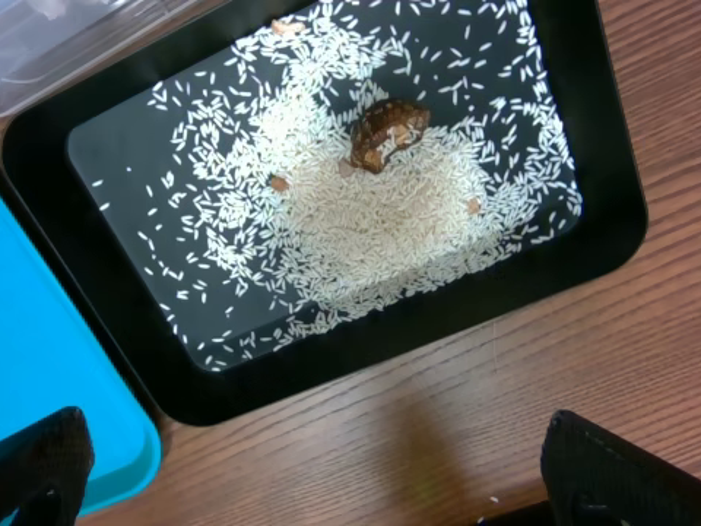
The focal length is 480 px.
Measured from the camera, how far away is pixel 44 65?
22.5 centimetres

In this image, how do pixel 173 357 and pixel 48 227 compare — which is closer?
pixel 48 227

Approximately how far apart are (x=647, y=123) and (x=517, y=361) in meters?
0.153

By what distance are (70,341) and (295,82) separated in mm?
208

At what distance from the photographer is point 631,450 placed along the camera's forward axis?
0.077 m

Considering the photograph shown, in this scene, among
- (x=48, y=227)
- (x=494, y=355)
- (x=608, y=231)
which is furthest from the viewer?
(x=494, y=355)

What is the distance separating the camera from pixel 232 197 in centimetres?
25.9

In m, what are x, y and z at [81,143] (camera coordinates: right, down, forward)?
(-0.146, -0.064, 0.244)

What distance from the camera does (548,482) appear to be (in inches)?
3.79

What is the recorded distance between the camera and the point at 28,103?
23.0 centimetres

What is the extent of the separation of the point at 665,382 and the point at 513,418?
0.324 ft

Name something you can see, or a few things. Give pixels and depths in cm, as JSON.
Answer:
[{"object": "brown food scrap", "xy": [384, 130], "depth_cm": 23.3}, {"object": "black tray", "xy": [611, 219], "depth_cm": 26.3}]

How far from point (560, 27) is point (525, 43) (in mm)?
17

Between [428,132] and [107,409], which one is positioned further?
[107,409]

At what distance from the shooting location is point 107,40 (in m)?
0.225

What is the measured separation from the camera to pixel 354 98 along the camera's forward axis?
0.246 m

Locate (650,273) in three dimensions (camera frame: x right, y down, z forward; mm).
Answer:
(177, 6, 293)

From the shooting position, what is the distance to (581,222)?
0.277m
